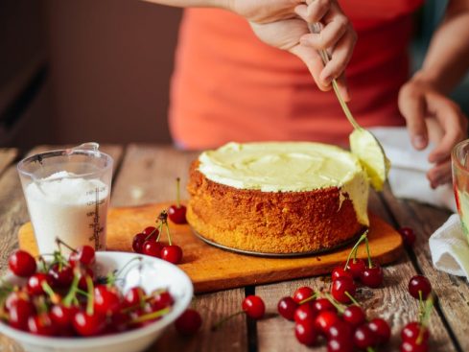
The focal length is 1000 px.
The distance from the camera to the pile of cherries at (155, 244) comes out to 107 centimeters.
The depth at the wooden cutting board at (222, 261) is 107 centimeters.
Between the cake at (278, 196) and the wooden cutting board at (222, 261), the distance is 9 centimeters.
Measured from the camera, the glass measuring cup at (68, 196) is 102 centimeters away.
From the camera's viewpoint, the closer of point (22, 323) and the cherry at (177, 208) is point (22, 323).
